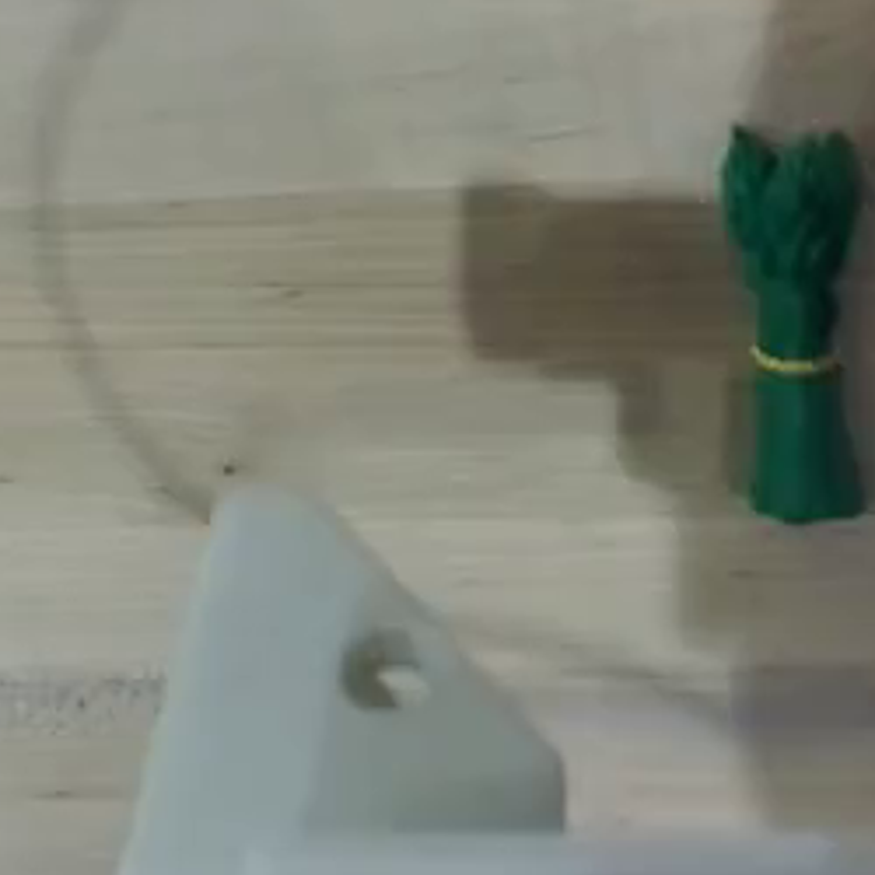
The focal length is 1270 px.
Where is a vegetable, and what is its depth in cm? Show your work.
Location: (796, 323)
Endpoints: (790, 137), (794, 522)
Size in the image = sqrt((794 - 790)**2 + (522 - 137)**2) = 385 px
Actual size ~ 9.3 cm
Depth = focal length * actual size / size in the image = 1270 * 9.3 / 385 = 30.7 cm
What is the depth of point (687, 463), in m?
0.335
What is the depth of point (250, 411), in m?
0.345
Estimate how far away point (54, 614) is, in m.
0.359
